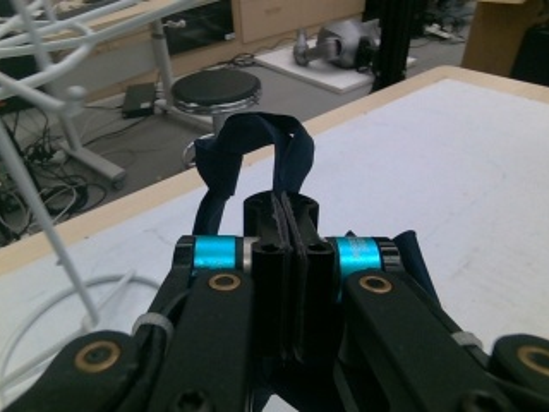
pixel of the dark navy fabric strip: (251, 131)
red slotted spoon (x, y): Not found
